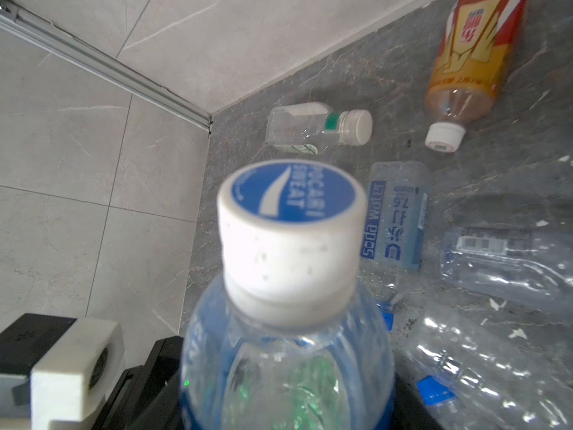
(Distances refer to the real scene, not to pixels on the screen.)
(1) need distance the point at x=397, y=325 to the point at x=557, y=59
Roughly is fine. Reply in plain English.
Solution: Straight-line distance, the point at x=397, y=325 to the point at x=557, y=59: 28 cm.
(2) need distance the point at x=102, y=294 to the point at x=562, y=415
Roughly is fine. Reply in plain English.
Solution: Straight-line distance, the point at x=102, y=294 to the point at x=562, y=415: 72 cm.
(3) need distance the point at x=104, y=165 to the point at x=80, y=225
Roughly is fine. Reply in plain English.
Solution: Straight-line distance, the point at x=104, y=165 to the point at x=80, y=225: 13 cm.
